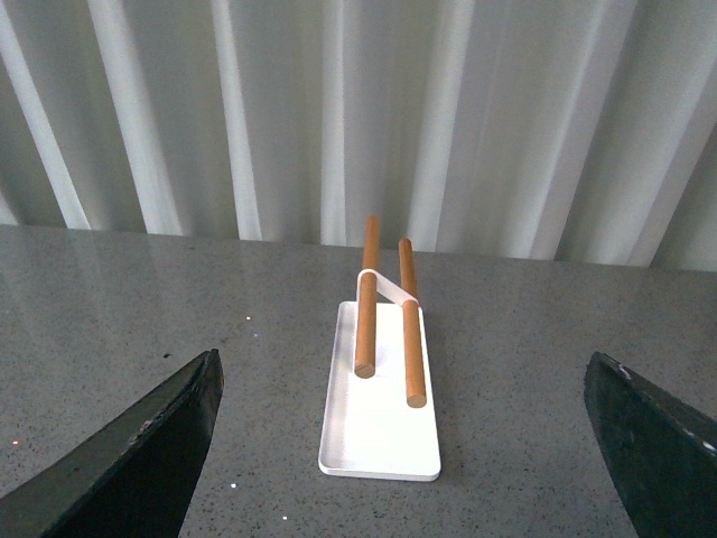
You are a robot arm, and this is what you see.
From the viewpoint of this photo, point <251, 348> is 520mm away.
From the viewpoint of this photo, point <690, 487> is 72mm away.
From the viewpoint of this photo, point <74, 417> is 425mm away.
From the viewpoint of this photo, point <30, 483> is 62mm away.
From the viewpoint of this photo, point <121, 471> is 65mm away.
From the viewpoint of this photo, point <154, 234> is 752mm away.
